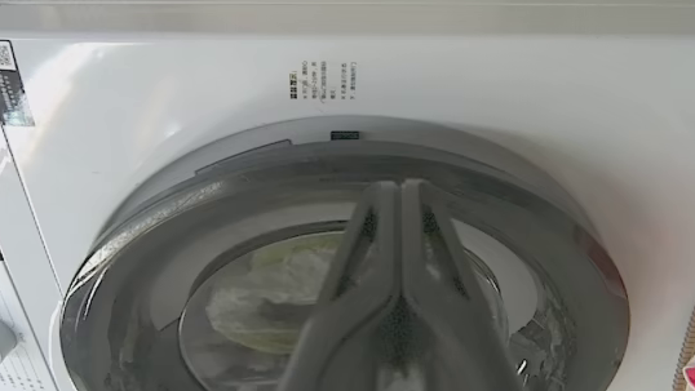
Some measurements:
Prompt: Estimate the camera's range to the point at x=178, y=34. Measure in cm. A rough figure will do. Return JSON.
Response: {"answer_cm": 42}

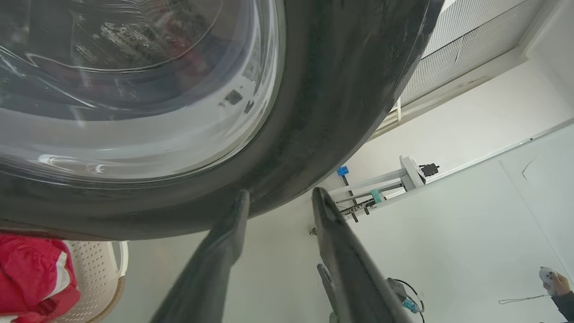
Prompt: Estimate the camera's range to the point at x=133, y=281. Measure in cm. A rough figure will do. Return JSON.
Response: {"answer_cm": 51}

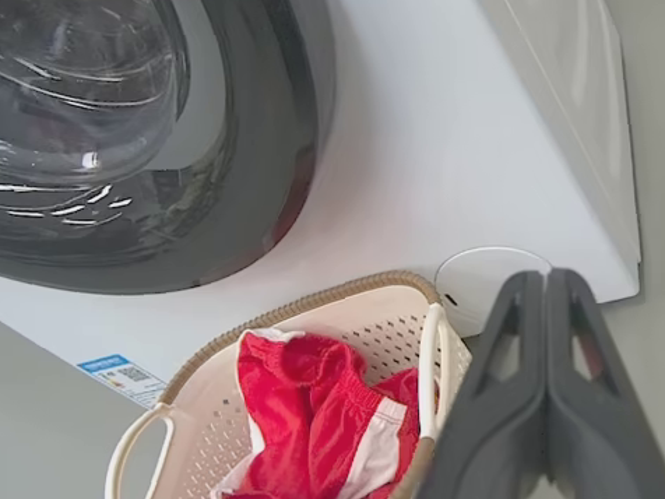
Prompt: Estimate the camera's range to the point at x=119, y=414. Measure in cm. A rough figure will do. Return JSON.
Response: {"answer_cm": 104}

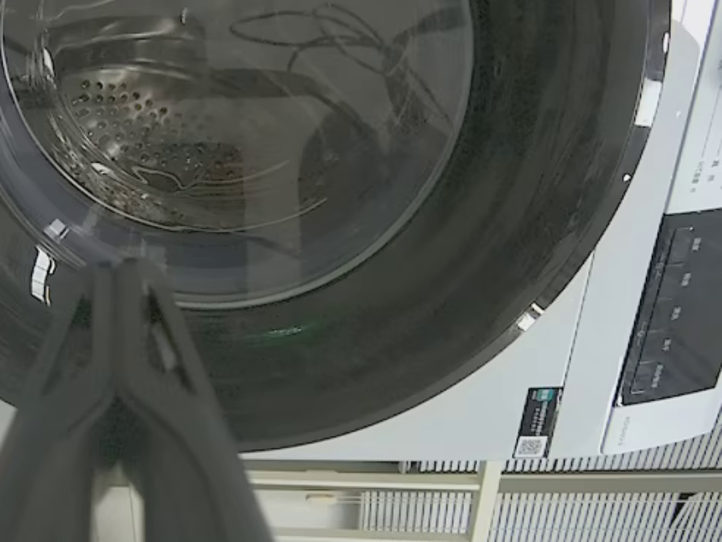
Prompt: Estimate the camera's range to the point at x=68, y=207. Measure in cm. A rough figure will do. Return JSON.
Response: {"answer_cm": 47}

